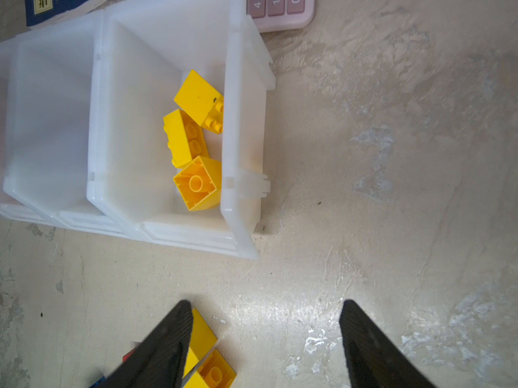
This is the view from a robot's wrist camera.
Q: To put the small yellow lego seen at (199, 99) where the pink calculator is, should it go right or left in the photo?
A: right
Q: With this view, which vertical direction should the gripper go to avoid bumping into the end white plastic bin seen at (163, 39)?
A: down
Q: Which side of the image would the end white plastic bin seen at (163, 39) move toward on its way to the pink calculator, the left or the right?
A: right
Q: down or up in the image to keep the gripper away from the small yellow lego seen at (199, 99)?
A: down
